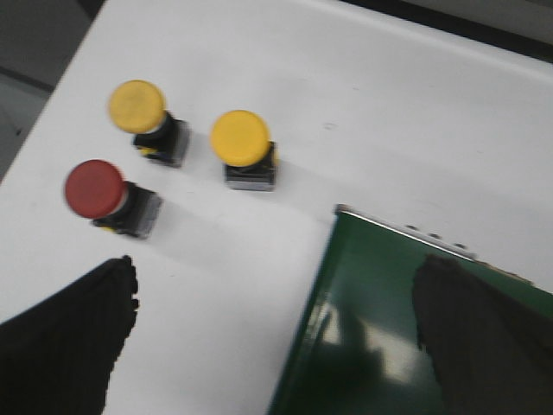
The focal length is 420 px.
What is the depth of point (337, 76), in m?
0.360
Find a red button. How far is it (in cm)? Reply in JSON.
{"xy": [95, 185], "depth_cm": 26.4}
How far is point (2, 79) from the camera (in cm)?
123.5
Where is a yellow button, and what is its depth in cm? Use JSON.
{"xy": [240, 143], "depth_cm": 26.5}
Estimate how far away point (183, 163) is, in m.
0.344
